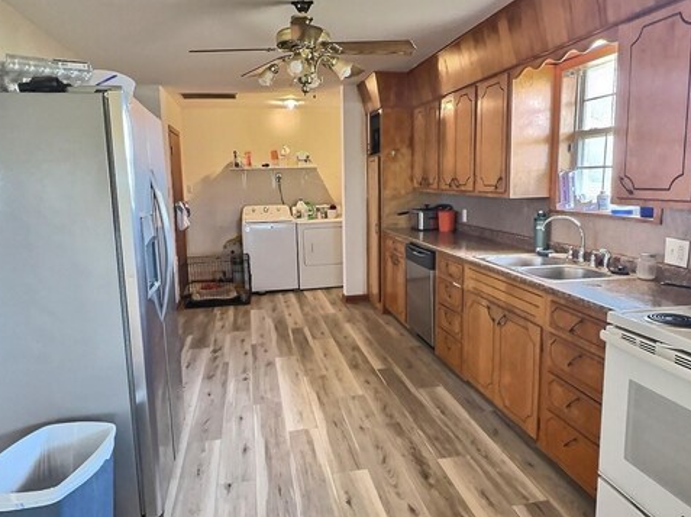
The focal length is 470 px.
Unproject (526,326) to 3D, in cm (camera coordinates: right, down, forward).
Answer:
(89, 33, 233)

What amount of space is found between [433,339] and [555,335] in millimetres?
1523

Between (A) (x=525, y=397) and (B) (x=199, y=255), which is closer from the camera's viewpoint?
(A) (x=525, y=397)

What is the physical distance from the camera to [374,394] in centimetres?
307

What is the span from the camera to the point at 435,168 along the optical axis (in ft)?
13.2

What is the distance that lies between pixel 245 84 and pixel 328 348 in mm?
2753

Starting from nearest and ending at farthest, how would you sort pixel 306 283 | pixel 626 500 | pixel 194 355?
pixel 626 500, pixel 194 355, pixel 306 283

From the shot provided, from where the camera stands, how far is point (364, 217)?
505cm

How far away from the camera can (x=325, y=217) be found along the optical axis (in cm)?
593

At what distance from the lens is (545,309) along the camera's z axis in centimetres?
216

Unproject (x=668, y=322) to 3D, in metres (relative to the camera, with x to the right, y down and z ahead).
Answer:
(1.04, 0.20, 1.52)

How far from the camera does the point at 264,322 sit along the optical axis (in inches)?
181

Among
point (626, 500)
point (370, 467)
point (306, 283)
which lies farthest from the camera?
point (306, 283)

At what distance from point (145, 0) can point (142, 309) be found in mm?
1675

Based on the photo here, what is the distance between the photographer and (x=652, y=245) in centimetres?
226

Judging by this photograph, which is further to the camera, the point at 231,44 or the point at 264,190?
the point at 264,190

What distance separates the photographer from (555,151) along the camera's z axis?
9.66 feet

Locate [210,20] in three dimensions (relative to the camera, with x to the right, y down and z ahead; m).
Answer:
(-0.79, -1.40, 2.75)

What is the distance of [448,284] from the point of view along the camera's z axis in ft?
10.7

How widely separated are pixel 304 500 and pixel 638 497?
128cm

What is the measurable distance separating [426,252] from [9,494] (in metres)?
2.79

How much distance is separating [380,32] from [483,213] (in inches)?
64.5

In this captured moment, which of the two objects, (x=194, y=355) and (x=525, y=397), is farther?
(x=194, y=355)
